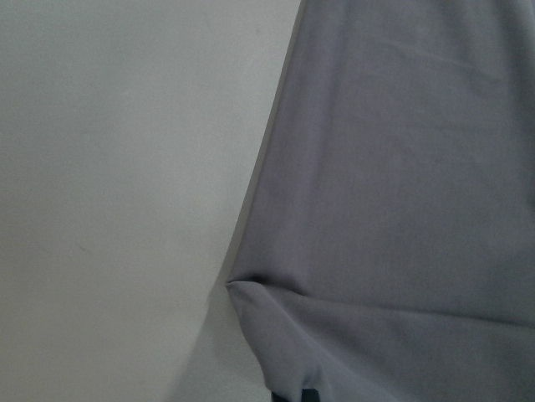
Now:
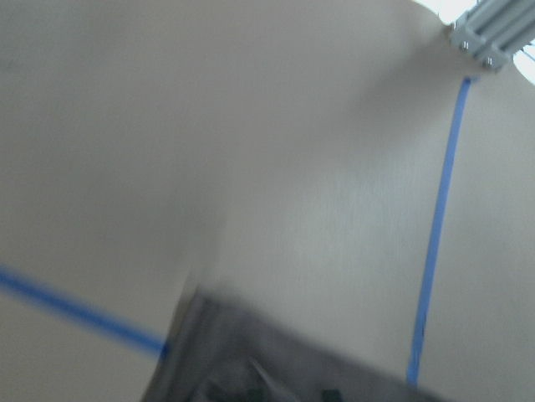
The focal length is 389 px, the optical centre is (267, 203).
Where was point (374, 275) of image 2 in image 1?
out of view
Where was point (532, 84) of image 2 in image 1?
out of view
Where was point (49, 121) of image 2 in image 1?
out of view
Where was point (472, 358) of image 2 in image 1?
out of view
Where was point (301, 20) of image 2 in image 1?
out of view
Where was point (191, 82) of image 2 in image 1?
out of view
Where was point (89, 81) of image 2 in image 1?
out of view
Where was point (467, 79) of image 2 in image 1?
out of view
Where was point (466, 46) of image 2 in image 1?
out of view
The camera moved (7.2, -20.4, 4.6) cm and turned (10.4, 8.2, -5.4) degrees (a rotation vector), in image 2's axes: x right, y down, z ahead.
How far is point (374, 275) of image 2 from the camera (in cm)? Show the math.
Match in image 1: out of view, so can't triangulate
Depth: about 30.8 cm
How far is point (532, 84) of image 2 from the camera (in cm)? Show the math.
Match in image 1: out of view, so can't triangulate
Depth: about 44.7 cm
